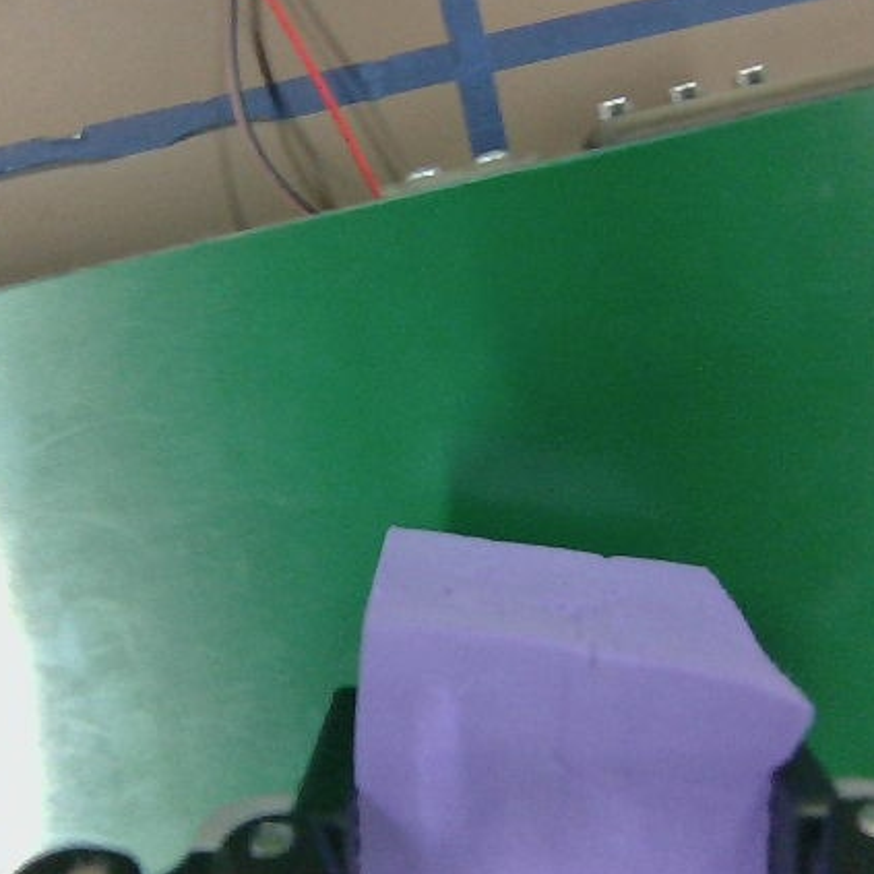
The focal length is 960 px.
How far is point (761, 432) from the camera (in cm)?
19.3
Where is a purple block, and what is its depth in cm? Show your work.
Position in the image: (579, 718)
Edge pixels: (358, 705), (808, 705)
Span in pixels = 808 - 358 = 450 px
Actual span ≈ 6.3 cm
Depth = focal length · actual span / span in pixels = 960 · 6.3 / 450 = 13.4 cm
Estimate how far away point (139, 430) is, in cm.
19.5
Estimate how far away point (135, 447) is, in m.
0.195
